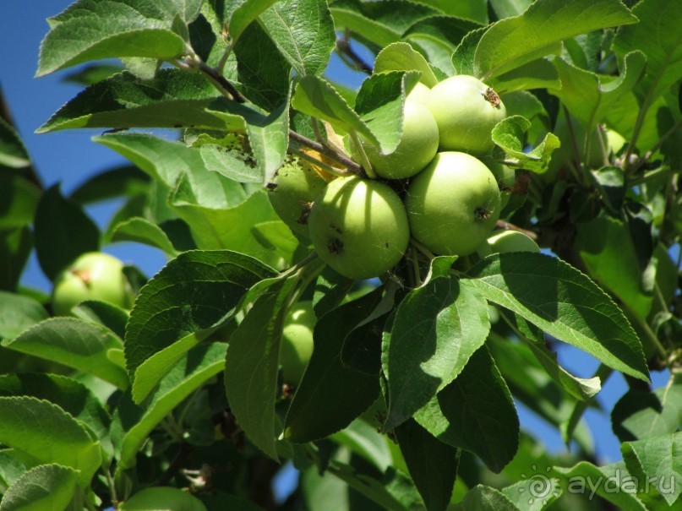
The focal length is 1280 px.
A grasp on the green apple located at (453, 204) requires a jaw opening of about 4.4 cm.
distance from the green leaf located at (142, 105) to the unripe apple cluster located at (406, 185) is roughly 11.7 cm
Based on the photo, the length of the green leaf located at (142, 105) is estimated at 7.7 cm.
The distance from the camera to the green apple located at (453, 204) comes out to 53.1 cm.
